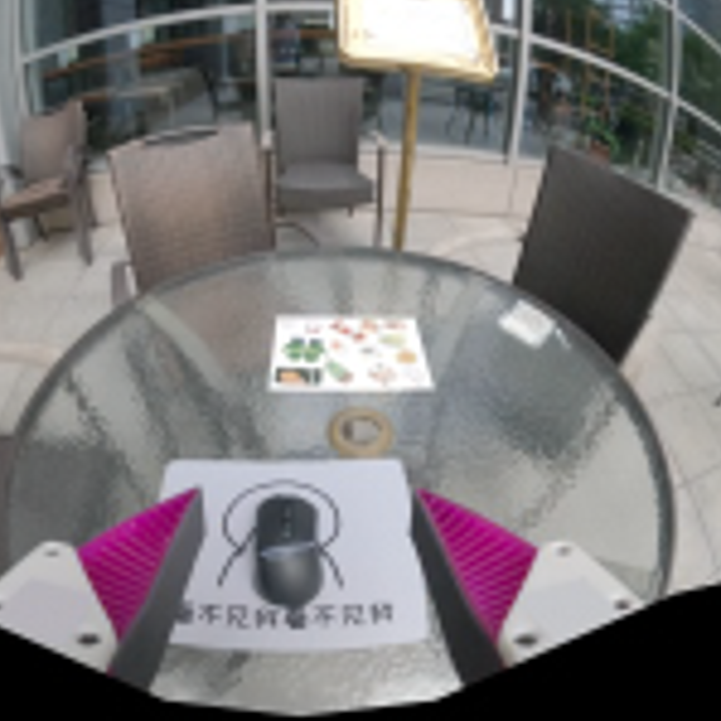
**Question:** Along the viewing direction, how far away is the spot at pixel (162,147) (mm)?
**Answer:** ~1124 mm.

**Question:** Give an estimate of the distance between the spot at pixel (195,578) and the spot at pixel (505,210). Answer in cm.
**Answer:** ~331.2 cm.

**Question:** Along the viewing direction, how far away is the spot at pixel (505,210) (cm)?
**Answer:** ~305.7 cm.

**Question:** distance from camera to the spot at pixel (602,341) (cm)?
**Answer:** ~115.3 cm.

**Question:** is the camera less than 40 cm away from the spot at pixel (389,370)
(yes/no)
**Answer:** No.

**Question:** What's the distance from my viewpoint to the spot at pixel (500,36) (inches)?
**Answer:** ~86.3 in.

